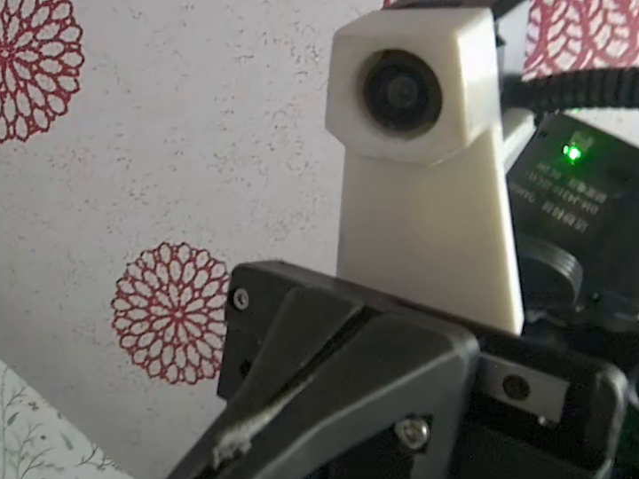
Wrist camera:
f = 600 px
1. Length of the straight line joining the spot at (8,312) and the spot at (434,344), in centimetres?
around 70.2 centimetres
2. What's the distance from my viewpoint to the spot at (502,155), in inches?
around 6.7 inches
